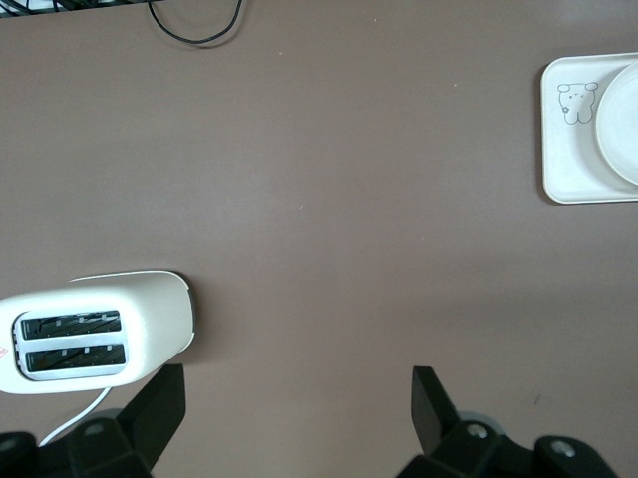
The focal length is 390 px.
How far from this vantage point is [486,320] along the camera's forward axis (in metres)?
0.612

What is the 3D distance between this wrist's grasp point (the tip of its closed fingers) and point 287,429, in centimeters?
53.3

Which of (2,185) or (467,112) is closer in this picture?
(467,112)

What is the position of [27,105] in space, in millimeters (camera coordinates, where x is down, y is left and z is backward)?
(-228, 486, -631)

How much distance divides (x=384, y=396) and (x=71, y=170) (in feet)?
2.081

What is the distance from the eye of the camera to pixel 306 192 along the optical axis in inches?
24.29

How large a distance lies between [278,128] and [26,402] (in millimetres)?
630

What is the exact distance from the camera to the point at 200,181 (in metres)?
0.624

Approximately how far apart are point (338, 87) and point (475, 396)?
541 mm

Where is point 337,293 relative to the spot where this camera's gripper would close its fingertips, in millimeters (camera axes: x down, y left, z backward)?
(18, -35, -457)

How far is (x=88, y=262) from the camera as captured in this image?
0.639 metres

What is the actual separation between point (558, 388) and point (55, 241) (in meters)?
0.857

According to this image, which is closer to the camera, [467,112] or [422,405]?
[422,405]

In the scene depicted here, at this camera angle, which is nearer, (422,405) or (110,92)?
(422,405)

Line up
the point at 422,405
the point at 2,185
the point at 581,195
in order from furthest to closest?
the point at 2,185 → the point at 581,195 → the point at 422,405

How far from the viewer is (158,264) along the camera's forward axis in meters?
0.633

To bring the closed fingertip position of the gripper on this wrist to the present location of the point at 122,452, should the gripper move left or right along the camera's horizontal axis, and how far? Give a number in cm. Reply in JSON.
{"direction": "left", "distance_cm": 3.7}

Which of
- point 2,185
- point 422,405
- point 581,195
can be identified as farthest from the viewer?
point 2,185

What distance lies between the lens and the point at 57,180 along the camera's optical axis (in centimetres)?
63.5

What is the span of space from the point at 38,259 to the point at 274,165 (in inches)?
16.88

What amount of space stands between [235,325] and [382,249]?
0.879 feet

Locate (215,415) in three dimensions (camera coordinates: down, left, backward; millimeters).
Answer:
(288, 177, -640)

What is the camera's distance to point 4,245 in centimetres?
64.4

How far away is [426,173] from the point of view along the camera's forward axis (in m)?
0.607

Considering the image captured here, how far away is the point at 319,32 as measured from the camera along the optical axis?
605 millimetres

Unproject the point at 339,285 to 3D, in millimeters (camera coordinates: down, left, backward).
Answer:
(67, -28, -621)

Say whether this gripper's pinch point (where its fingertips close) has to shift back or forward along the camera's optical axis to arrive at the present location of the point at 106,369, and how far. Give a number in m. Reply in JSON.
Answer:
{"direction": "forward", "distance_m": 0.325}
